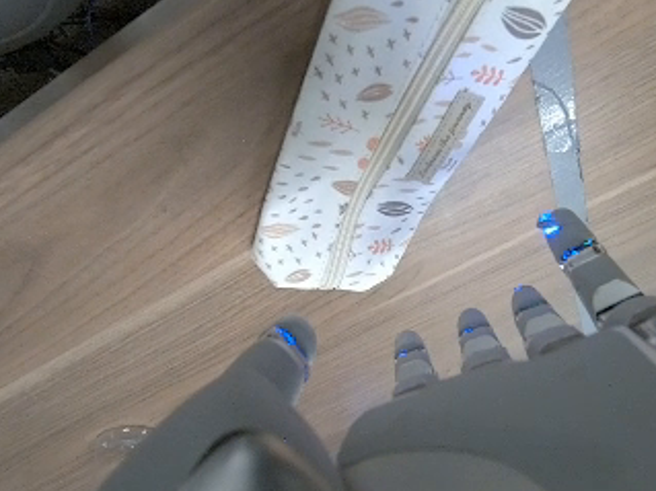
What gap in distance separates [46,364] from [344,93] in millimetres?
259

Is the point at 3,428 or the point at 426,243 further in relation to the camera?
the point at 3,428

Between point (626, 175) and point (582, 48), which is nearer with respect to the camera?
point (582, 48)

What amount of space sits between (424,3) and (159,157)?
0.128 metres

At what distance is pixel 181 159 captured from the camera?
216 millimetres

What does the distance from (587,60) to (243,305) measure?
0.771 ft

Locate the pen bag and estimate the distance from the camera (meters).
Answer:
(418, 72), 0.185 meters

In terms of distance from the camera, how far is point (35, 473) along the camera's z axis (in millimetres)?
441

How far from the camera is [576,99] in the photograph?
22.0 cm

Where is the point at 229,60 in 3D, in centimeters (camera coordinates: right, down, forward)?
(-3.7, -6.6, 18.5)

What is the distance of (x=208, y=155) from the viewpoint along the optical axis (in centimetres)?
21.7

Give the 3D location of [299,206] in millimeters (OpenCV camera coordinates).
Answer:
(-13, -18, 231)

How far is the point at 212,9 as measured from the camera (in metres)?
0.171

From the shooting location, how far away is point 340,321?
1.113ft

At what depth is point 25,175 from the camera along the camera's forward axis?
0.213 metres

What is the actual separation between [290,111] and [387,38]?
53 mm

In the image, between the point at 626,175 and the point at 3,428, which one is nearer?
the point at 626,175

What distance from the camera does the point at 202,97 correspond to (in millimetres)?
196
